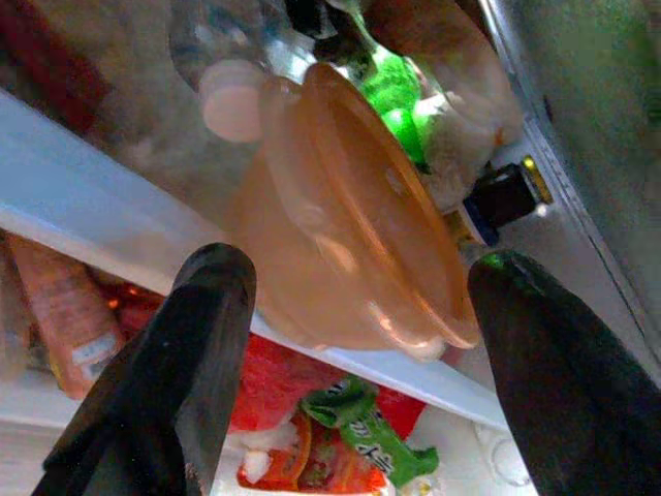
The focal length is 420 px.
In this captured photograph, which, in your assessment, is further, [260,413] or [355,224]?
[260,413]

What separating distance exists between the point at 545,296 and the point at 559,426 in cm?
2.2

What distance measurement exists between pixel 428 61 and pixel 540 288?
15.43 inches

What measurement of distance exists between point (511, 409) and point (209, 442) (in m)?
0.057

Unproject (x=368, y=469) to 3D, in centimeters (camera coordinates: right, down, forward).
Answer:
(4.0, 25.4, 47.2)

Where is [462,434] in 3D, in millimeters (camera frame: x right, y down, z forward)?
(152, 225, 494)

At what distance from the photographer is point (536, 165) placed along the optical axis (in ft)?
1.764

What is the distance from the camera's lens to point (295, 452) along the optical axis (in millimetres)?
440

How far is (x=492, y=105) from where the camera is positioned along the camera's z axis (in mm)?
444

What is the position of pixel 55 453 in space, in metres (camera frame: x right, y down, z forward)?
(-0.037, 0.028, 0.056)

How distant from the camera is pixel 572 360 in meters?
0.064

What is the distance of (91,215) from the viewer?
125mm

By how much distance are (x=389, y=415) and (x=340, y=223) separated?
1.128 feet

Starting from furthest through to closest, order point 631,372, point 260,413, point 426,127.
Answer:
point 426,127 → point 260,413 → point 631,372

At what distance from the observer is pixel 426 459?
1.425ft

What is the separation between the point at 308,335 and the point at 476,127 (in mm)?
373

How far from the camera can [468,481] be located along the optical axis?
48.0 cm

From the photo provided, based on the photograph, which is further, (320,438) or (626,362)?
(320,438)

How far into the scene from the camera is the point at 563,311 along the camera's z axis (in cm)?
7.2

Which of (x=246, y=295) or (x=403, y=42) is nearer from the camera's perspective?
(x=246, y=295)

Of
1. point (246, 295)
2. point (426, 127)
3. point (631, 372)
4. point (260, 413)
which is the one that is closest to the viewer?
point (631, 372)

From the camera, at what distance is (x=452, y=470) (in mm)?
491

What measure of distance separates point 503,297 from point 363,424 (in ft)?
1.265
